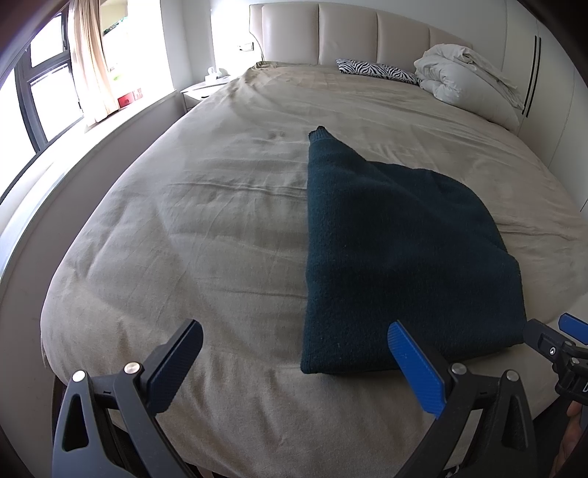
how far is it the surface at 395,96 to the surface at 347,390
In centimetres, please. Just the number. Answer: 102.8
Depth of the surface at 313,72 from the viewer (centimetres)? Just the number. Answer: 103.4
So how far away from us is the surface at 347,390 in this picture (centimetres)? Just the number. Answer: 13.9
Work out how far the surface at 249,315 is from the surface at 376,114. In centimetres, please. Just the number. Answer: 59.0
